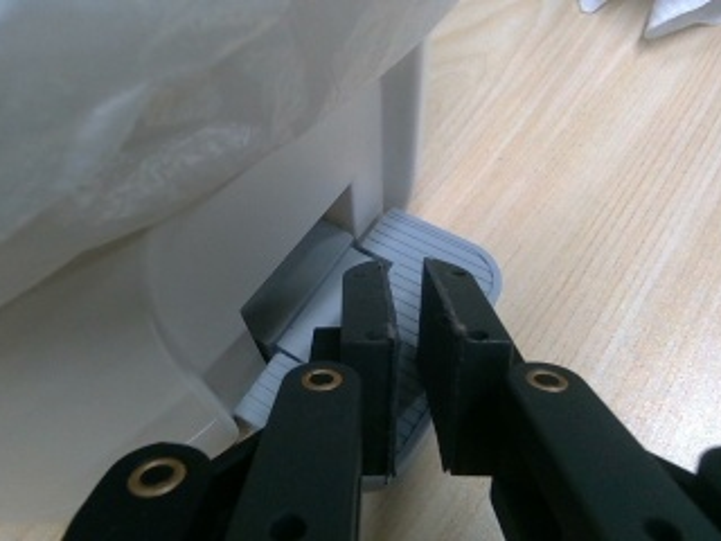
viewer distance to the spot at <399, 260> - 11.6 cm
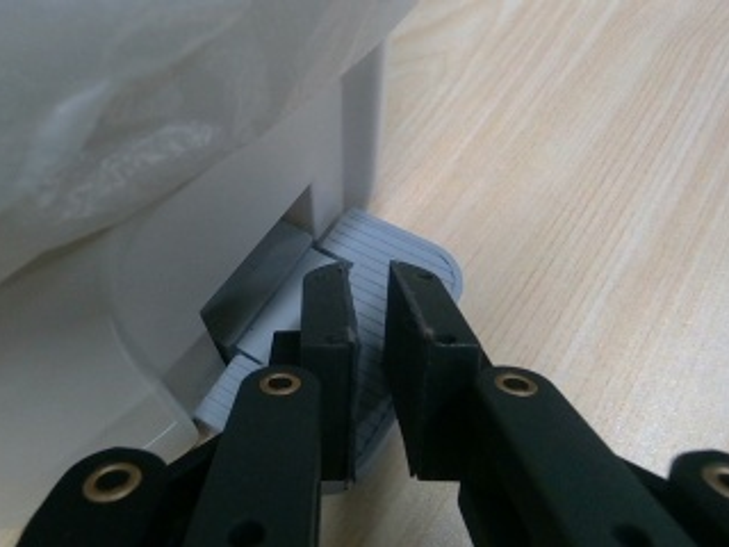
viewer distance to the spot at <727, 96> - 18.4 cm
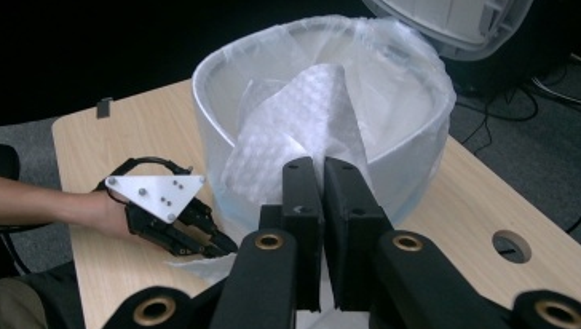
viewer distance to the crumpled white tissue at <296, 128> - 13.6 cm
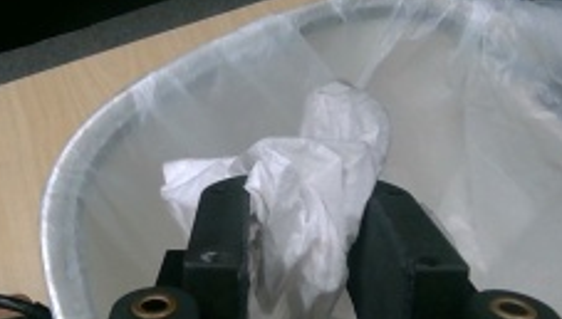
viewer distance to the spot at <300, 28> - 22.6 cm
